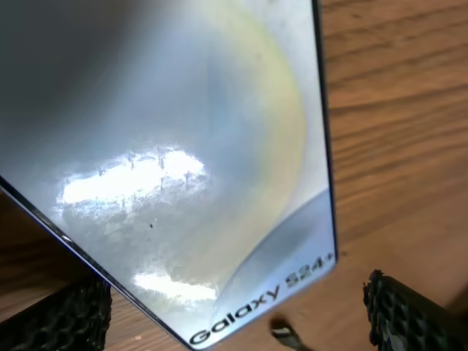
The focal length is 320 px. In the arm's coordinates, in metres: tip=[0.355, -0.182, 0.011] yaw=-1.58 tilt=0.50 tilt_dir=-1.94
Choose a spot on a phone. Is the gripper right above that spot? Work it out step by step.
Phone: at (133, 110)
Going straight down, the gripper lands at: (218, 249)
Offset right in the picture: about -0.017 m
Offset up in the picture: about 0.054 m
Picture right, in the arm's axes = (cos(yaw), sin(yaw)) = (cos(-1.58), sin(-1.58)) = (-0.009, -1.000)
Picture up, in the arm's axes = (-sin(yaw), cos(yaw)) = (1.000, -0.009)
Move = offset right * picture right + offset up * picture up = -0.017 * (-0.009, -1.000) + 0.054 * (1.000, -0.009) = (0.054, 0.017) m
Goal = tip + move = (0.355, -0.182) + (0.054, 0.017) = (0.409, -0.165) m
Length of the move = sqrt(0.054^2 + 0.017^2) = 0.057 m
Lined up (within 0.02 m)? 0.057 >= 0.02, so no
